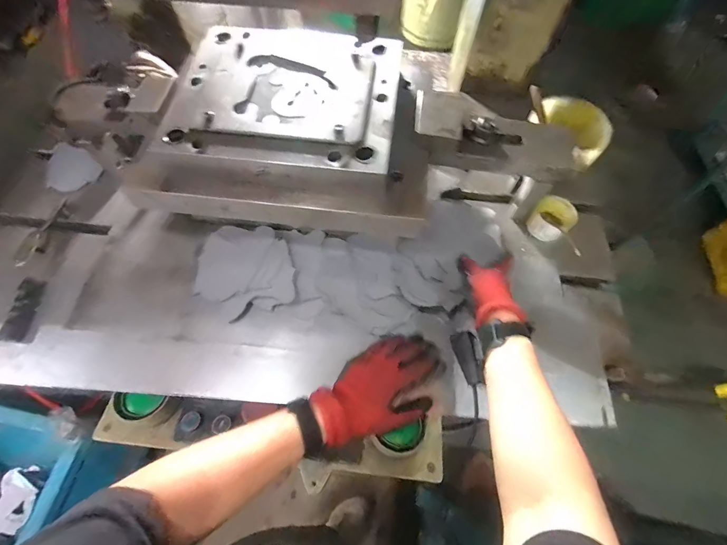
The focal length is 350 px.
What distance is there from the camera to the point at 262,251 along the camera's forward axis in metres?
0.591

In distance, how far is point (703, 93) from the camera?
1.626m

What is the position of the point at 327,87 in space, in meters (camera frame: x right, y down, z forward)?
(-0.054, -0.279, 0.520)

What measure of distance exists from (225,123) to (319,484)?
1.139 meters

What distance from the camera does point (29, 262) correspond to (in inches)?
22.65

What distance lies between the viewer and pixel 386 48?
55.6cm

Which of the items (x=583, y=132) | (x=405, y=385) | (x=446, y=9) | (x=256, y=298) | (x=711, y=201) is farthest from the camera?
(x=711, y=201)

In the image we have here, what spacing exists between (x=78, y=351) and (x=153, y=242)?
21.5 centimetres

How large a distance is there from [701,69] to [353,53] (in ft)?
6.480

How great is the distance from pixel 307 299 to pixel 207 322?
0.543 ft

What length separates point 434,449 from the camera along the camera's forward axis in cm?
54.7

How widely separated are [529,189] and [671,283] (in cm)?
189.1

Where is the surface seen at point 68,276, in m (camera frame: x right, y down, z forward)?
(-0.509, 0.008, 0.596)

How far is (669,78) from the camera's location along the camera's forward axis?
1.704m

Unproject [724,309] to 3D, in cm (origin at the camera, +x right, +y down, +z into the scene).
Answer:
(174.5, 18.0, 167.1)

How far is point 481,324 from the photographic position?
42.6cm

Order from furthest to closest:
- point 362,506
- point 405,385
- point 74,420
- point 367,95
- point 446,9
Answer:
point 446,9
point 362,506
point 74,420
point 367,95
point 405,385

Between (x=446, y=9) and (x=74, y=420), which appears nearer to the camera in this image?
(x=74, y=420)

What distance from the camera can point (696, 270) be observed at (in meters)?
1.760

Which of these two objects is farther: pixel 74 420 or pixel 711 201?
pixel 711 201

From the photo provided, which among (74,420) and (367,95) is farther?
(74,420)

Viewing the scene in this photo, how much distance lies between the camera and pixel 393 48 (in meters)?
0.560

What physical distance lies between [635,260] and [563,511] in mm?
1831
